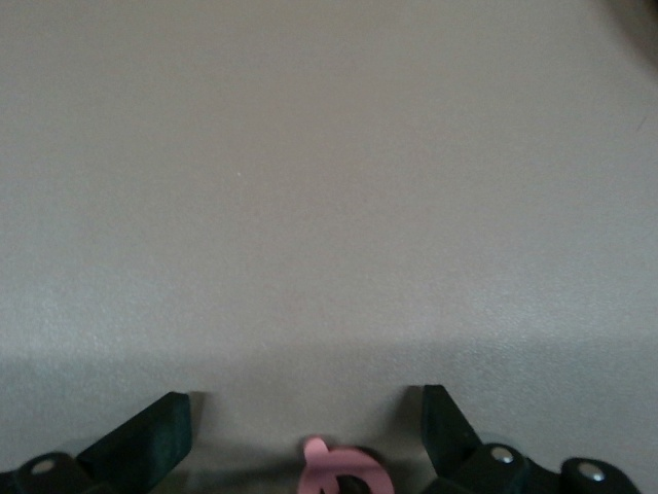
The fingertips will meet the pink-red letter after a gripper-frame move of 1.5 cm to the right, 0.8 cm down and 3.4 cm back.
